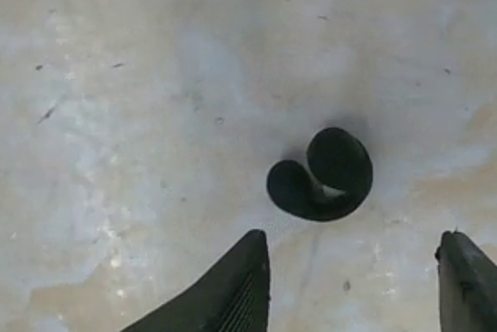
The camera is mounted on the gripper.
Operator: Report the longest visible dimension of the black earbud at (321, 195).
A) 1.0 in B) 0.6 in
Robot: A
Operator: For my lab report, what is the width of the black earbud at (321, 195)? Report lengths in inches.
Robot: 0.7 in
